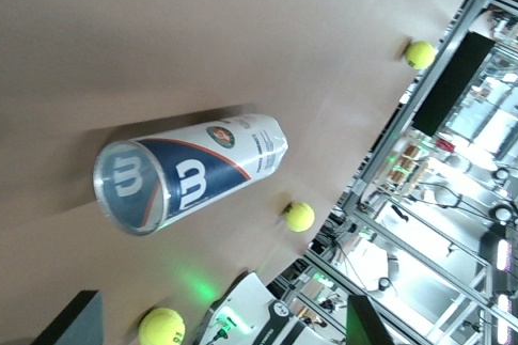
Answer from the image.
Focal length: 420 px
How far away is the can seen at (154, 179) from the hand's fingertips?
Around 15.6 cm.

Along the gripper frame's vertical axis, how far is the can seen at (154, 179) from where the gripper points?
Up by 3.6 cm.

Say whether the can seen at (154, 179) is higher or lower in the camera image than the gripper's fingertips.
Higher.

